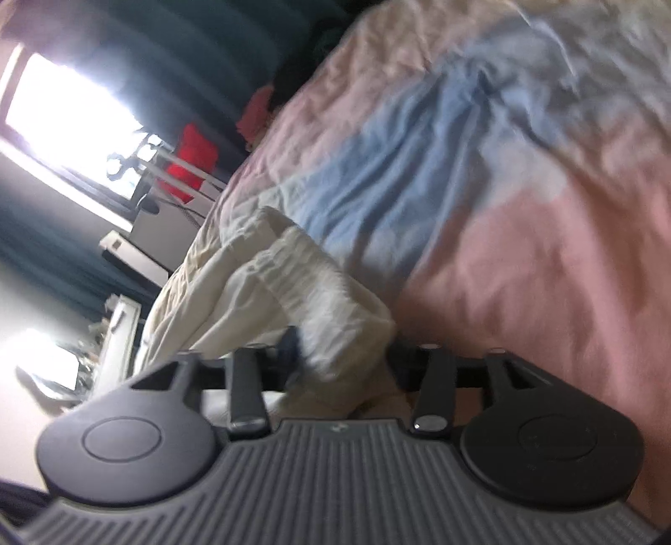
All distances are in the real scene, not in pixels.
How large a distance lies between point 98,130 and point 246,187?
1.66 metres

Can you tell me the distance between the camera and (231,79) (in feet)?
4.30

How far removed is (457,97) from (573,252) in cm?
18.1

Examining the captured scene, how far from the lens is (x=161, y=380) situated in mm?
74

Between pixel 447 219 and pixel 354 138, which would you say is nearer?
pixel 447 219

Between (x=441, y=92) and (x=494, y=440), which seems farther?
(x=441, y=92)

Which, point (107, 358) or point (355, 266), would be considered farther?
point (107, 358)

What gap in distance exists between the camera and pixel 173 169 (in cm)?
116.0

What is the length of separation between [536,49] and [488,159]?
138 millimetres

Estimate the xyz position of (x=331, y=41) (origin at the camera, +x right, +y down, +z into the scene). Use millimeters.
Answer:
(-39, -852, 989)

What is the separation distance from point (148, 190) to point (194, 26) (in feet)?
3.31

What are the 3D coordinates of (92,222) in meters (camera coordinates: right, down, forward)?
(-1.651, -0.263, 1.573)

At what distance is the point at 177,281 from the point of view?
63.1 centimetres

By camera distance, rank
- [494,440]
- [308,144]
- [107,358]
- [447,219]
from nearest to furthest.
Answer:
[494,440], [447,219], [308,144], [107,358]

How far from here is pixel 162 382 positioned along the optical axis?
0.07 m

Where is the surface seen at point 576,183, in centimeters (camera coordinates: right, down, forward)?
(12.4, -4.1, 12.7)

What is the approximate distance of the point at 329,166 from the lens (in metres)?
0.35

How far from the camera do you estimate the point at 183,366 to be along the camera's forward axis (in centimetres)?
7.8

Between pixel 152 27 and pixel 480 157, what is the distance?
67.23 inches

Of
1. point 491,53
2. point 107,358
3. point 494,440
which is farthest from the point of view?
point 107,358

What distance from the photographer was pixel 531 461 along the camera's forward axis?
4.0cm

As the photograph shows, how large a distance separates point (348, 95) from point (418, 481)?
446 millimetres

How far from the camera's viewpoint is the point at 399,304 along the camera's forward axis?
0.19 m
